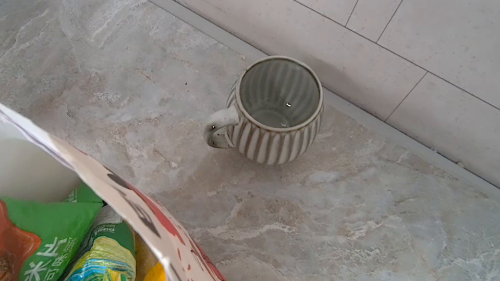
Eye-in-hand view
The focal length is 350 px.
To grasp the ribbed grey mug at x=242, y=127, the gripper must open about 92 millimeters.
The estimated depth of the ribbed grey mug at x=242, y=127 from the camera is 351 millimeters.
